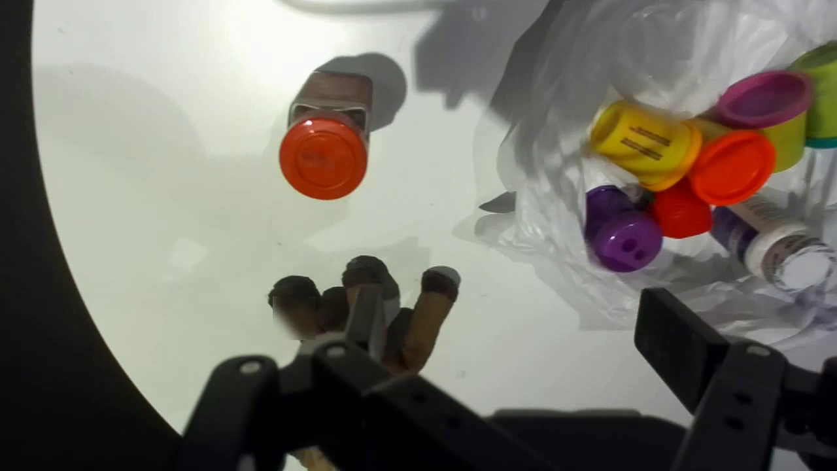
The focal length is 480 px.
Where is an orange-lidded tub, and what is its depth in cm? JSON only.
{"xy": [733, 167], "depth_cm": 31.4}
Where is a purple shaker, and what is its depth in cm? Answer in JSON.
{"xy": [621, 228], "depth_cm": 32.9}
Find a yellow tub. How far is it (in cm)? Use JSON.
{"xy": [643, 144], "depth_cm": 31.3}
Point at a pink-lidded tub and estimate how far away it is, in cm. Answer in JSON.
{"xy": [765, 101], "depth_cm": 31.6}
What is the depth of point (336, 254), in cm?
39.2
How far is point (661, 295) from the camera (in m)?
0.15
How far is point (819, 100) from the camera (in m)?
0.31
